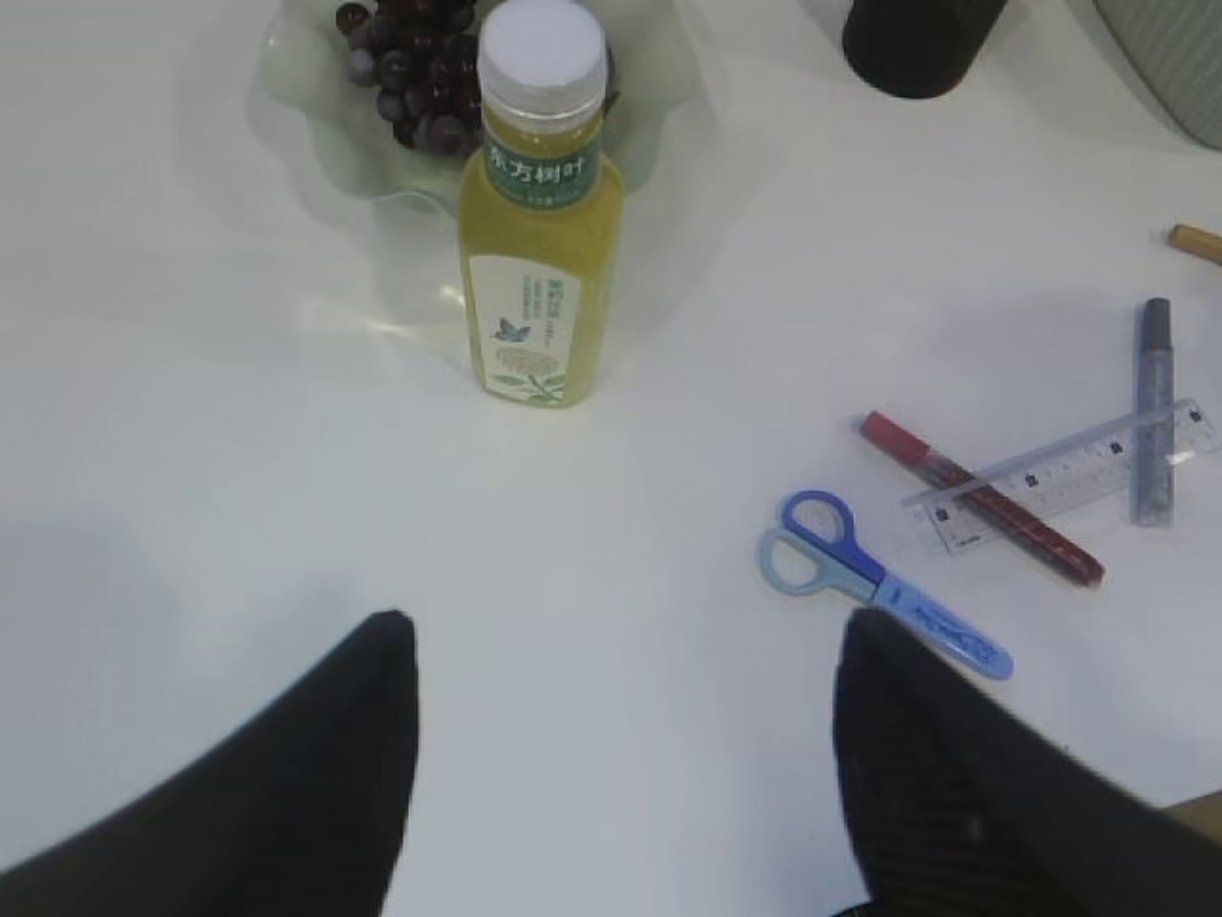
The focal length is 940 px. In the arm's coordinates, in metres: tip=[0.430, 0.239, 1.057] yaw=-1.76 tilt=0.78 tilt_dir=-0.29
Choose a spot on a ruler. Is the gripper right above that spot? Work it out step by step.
Ruler: at (1083, 467)
Where the gripper would land: (549, 781)
Offset right in the picture ~ 0.256 m
Offset up in the picture ~ 0.148 m
Picture right, in the arm's axes = (cos(yaw), sin(yaw)) = (cos(-1.76), sin(-1.76)) = (-0.188, -0.982)
Picture up, in the arm's axes = (-sin(yaw), cos(yaw)) = (0.982, -0.188)
Move = offset right * picture right + offset up * picture up = 0.256 * (-0.188, -0.982) + 0.148 * (0.982, -0.188) = (0.097, -0.279) m
Target = tip + move = (0.430, 0.239) + (0.097, -0.279) = (0.527, -0.040) m
Distance to move = sqrt(0.097**2 + (-0.279)**2) = 0.295 m
Lined up (within 0.02 m)? 0.295 >= 0.02, so no
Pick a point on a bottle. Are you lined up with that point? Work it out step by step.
Bottle: at (541, 199)
Where the gripper would land: (549, 781)
Offset right in the picture ~ -0.015 m
Offset up in the picture ~ 0.181 m
Picture right, in the arm's axes = (cos(yaw), sin(yaw)) = (cos(-1.76), sin(-1.76)) = (-0.188, -0.982)
Picture up, in the arm's axes = (-sin(yaw), cos(yaw)) = (0.982, -0.188)
Move = offset right * picture right + offset up * picture up = -0.015 * (-0.188, -0.982) + 0.181 * (0.982, -0.188) = (0.181, -0.019) m
Target = tip + move = (0.430, 0.239) + (0.181, -0.019) = (0.611, 0.220) m
Distance to move = sqrt(0.181**2 + (-0.019)**2) = 0.182 m
Lined up (within 0.02 m)? 0.182 >= 0.02, so no
